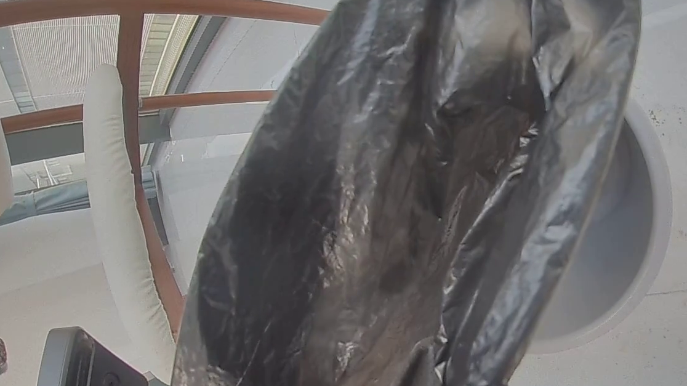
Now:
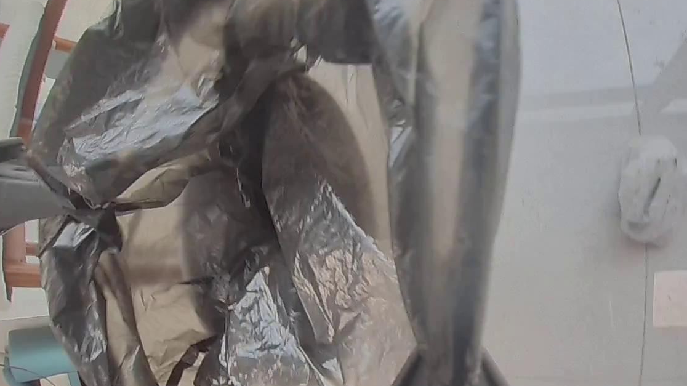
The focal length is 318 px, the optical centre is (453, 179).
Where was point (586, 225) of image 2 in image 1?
out of view
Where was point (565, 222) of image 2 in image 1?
out of view
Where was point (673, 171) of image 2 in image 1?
out of view
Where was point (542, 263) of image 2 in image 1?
out of view
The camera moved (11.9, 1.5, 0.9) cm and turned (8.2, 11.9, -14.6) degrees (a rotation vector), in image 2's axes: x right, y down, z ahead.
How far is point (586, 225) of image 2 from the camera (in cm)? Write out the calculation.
Same point in image 1: out of view, so can't triangulate
Estimated depth ≈ 34.5 cm
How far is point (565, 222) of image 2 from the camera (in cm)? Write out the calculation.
Same point in image 1: out of view, so can't triangulate
Estimated depth ≈ 35.3 cm
